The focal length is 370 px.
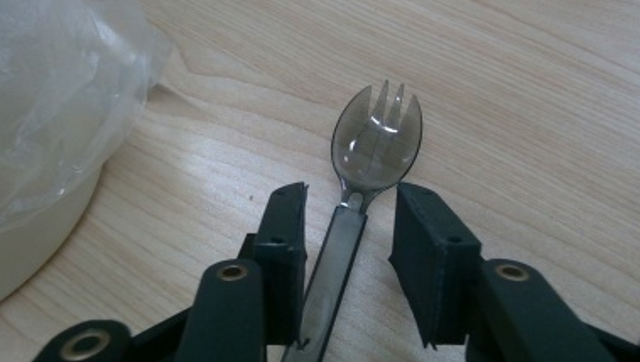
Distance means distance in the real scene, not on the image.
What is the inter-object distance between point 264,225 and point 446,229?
3.9 centimetres

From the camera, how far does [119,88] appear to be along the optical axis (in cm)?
12.4

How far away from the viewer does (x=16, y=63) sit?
0.270ft

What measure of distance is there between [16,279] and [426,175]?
0.145 m

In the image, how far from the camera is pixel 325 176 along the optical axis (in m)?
0.134

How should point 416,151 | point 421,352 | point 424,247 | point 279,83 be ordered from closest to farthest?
point 424,247 < point 421,352 < point 416,151 < point 279,83

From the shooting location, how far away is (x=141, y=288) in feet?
0.398

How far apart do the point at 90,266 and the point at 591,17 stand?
0.224m

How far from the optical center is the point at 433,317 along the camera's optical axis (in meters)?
0.077

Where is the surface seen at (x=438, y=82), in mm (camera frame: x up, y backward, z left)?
(40, -149, -48)

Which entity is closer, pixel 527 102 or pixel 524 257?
pixel 524 257

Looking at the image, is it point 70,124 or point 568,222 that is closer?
point 70,124

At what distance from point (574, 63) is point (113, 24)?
0.585ft

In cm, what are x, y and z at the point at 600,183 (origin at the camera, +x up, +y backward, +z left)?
(-0.1, -12.8, -9.8)

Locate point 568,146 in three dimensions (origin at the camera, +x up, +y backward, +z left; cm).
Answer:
(1.3, -13.4, -9.1)

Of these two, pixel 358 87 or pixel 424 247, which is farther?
pixel 358 87

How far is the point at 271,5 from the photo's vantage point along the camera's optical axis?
0.567ft

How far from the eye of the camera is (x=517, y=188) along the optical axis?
129 millimetres

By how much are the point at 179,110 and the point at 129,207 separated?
0.143 feet

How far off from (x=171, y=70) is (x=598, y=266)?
0.177 meters

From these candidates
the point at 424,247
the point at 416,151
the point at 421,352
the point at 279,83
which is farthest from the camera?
the point at 279,83

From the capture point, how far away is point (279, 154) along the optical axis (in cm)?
13.9

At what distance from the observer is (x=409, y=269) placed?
3.47 inches
